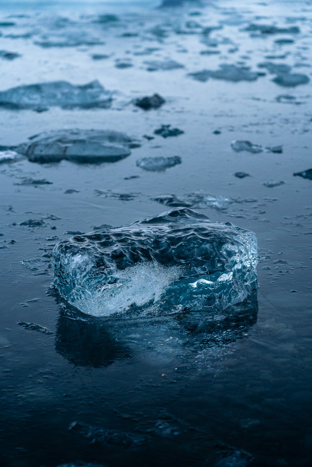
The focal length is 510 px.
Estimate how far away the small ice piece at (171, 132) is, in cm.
629.3
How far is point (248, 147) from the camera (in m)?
5.688
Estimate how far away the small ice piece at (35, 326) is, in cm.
265.4
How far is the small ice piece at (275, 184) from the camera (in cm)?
468.8
